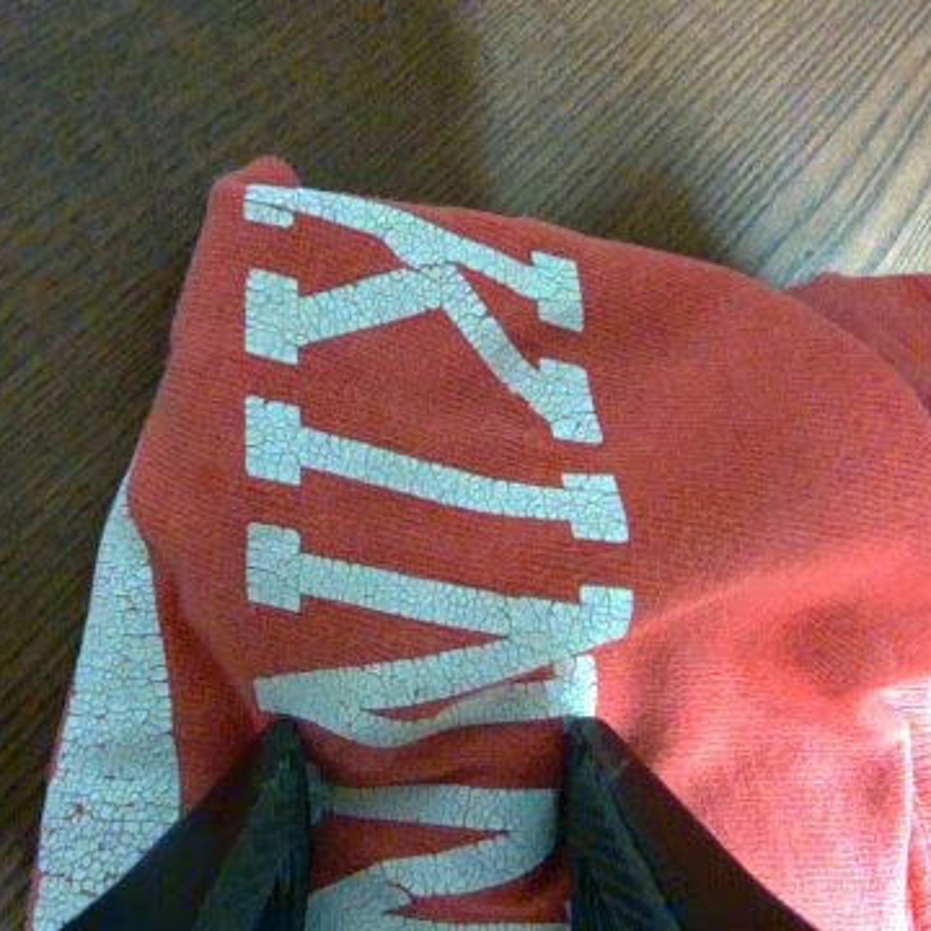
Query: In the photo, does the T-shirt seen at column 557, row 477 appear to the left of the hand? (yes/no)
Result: No.
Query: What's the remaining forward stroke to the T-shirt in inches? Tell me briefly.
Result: Approximately 0.5 inches.
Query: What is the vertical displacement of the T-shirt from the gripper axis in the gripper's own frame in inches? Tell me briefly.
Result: Approximately 1.2 inches up.
